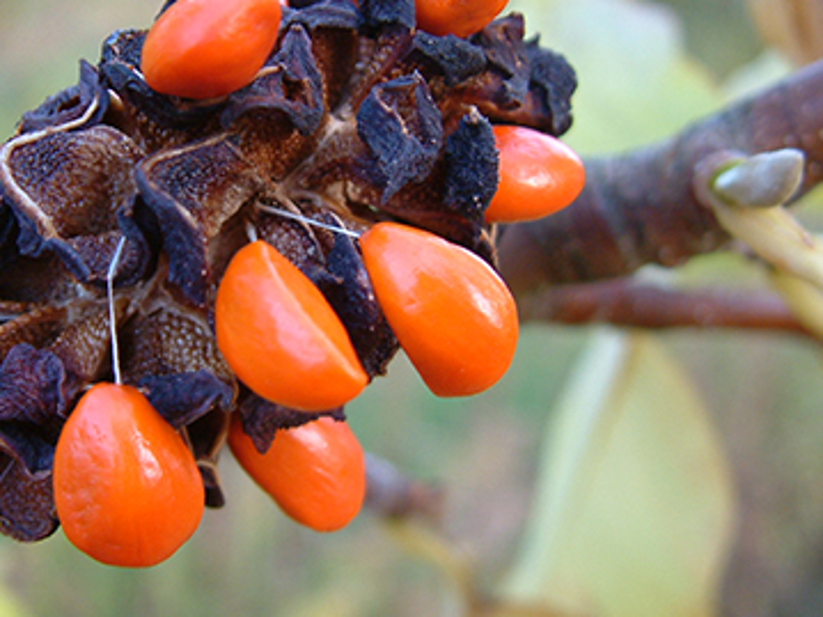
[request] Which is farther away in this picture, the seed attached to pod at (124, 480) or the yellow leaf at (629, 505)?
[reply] The more distant is the yellow leaf.
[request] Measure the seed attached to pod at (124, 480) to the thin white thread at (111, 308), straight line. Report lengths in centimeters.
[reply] Straight line: 0.9 cm.
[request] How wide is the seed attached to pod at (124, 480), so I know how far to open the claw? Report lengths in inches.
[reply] About 0.3 in across.
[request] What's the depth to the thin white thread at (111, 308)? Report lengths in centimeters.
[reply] Roughly 6.1 cm from the viewpoint.
